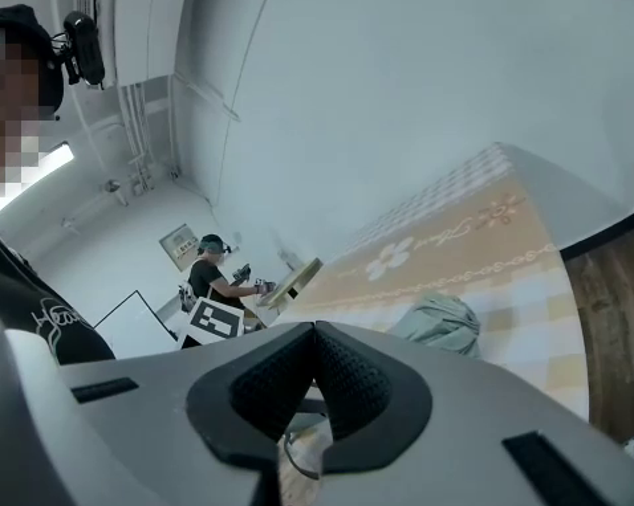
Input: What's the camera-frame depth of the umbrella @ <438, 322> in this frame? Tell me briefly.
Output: Roughly 0.190 meters.
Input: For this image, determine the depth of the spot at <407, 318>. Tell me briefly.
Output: About 0.231 meters from the camera.
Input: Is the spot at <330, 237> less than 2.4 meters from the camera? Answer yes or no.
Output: Yes.
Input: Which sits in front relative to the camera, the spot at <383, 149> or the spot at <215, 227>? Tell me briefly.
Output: Should be the spot at <383, 149>.
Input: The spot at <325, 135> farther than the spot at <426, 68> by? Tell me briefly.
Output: The spot at <325, 135> is 0.494 meters farther back.
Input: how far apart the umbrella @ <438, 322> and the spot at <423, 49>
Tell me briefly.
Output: Around 0.963 meters, point to point.
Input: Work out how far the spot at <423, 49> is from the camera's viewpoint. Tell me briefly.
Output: 0.492 meters.
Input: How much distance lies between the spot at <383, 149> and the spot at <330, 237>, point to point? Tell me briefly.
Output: Somewhere around 0.836 meters.
